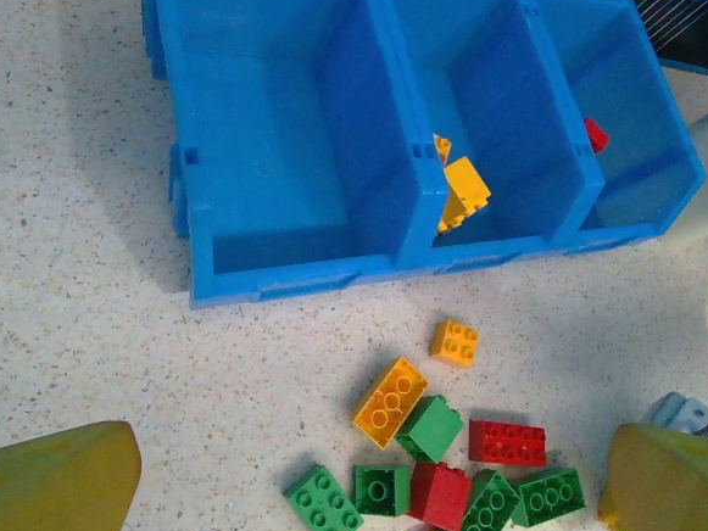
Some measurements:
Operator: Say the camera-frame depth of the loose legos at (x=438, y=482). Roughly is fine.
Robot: 0.34 meters
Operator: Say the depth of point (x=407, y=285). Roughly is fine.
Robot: 0.41 meters
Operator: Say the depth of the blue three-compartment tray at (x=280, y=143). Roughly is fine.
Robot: 0.40 meters
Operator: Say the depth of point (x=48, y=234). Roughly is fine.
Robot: 0.32 meters
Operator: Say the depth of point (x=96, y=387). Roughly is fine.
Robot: 0.30 meters
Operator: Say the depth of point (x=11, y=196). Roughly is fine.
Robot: 0.32 meters
